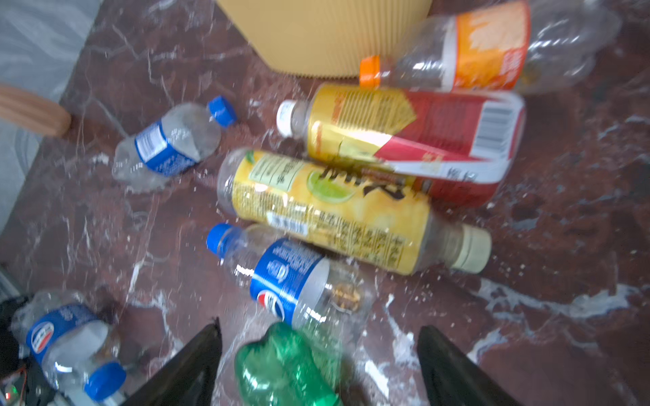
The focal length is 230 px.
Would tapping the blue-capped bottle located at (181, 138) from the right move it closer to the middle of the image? no
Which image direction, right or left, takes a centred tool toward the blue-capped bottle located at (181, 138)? left
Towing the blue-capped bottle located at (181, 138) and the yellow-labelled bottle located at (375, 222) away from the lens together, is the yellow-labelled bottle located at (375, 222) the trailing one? yes
